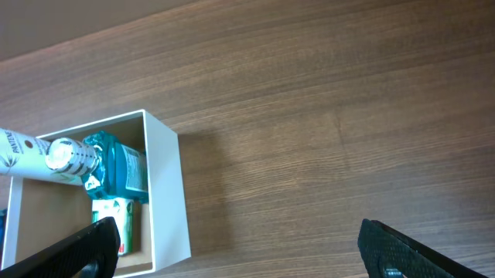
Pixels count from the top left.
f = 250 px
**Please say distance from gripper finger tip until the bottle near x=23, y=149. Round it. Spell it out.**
Thirty-one centimetres.

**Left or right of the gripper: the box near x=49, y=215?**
Left.

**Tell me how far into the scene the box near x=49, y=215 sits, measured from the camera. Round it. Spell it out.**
Thirty-five centimetres.

